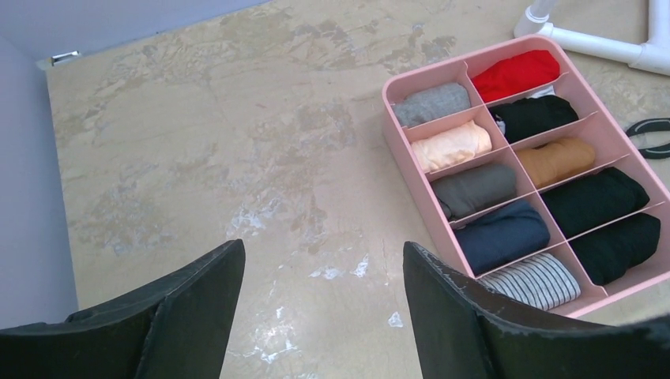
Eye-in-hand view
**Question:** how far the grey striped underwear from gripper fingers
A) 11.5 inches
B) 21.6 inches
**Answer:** A

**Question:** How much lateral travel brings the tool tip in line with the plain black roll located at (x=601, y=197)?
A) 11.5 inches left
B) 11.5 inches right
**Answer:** B

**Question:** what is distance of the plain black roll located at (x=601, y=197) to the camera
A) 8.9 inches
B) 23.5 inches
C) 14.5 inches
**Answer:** C

